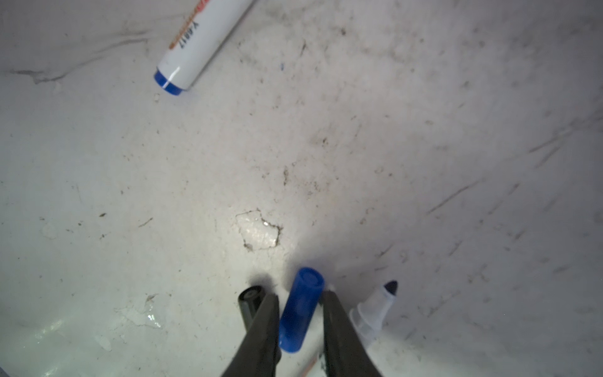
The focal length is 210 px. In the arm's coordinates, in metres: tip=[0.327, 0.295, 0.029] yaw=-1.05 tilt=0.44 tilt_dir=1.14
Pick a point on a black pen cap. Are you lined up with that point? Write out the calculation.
Black pen cap: at (249, 301)
Spot straight below the gripper: (299, 304)
Error right in the picture ≈ -0.023 m
Error up in the picture ≈ -0.003 m
Picture right, in the arm's axes = (cos(yaw), sin(yaw)) = (cos(-1.05), sin(-1.05)) = (0.498, -0.867)
Picture up, in the arm's axes = (-sin(yaw), cos(yaw)) = (0.867, 0.498)
Move = error right * picture right + error up * picture up = -0.023 * (0.498, -0.867) + (-0.003) * (0.867, 0.498) = (-0.014, 0.018) m
New position = tip + move = (0.327, 0.295) + (-0.014, 0.018) = (0.313, 0.313) m
Length of the move = sqrt((-0.014)^2 + 0.018^2) = 0.023 m
Lined up (within 0.02 m)? 0.023 >= 0.02, so no
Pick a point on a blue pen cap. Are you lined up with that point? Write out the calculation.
Blue pen cap: at (302, 310)
Spot straight below the gripper: (299, 304)
Error right in the picture ≈ 0.003 m
Error up in the picture ≈ -0.001 m
Picture right, in the arm's axes = (cos(yaw), sin(yaw)) = (cos(-1.05), sin(-1.05)) = (0.498, -0.867)
Picture up, in the arm's axes = (-sin(yaw), cos(yaw)) = (0.867, 0.498)
Move = error right * picture right + error up * picture up = 0.003 * (0.498, -0.867) + (-0.001) * (0.867, 0.498) = (0.001, -0.003) m
New position = tip + move = (0.327, 0.295) + (0.001, -0.003) = (0.328, 0.292) m
Length of the move = sqrt(0.001^2 + (-0.003)^2) = 0.003 m
Lined up (within 0.02 m)? 0.003 < 0.02, so yes
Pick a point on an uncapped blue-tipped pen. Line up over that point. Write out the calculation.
Uncapped blue-tipped pen: at (375, 310)
Spot straight below the gripper: (299, 304)
Error right in the picture ≈ 0.033 m
Error up in the picture ≈ -0.002 m
Picture right, in the arm's axes = (cos(yaw), sin(yaw)) = (cos(-1.05), sin(-1.05)) = (0.498, -0.867)
Picture up, in the arm's axes = (-sin(yaw), cos(yaw)) = (0.867, 0.498)
Move = error right * picture right + error up * picture up = 0.033 * (0.498, -0.867) + (-0.002) * (0.867, 0.498) = (0.015, -0.030) m
New position = tip + move = (0.327, 0.295) + (0.015, -0.030) = (0.342, 0.265) m
Length of the move = sqrt(0.015^2 + (-0.030)^2) = 0.034 m
Lined up before the move (within 0.02 m)? 0.034 >= 0.02, so no
